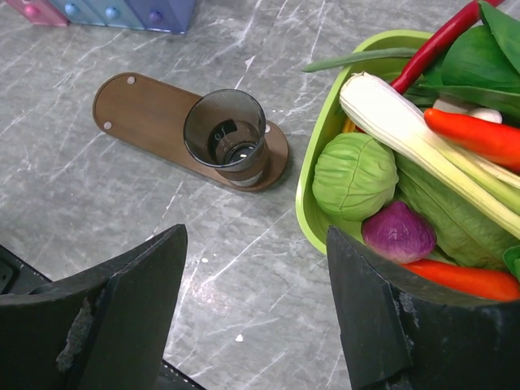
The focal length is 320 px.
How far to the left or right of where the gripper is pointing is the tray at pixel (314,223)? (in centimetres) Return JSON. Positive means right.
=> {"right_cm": 6}
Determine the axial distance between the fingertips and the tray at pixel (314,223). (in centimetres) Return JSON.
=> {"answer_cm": 12}
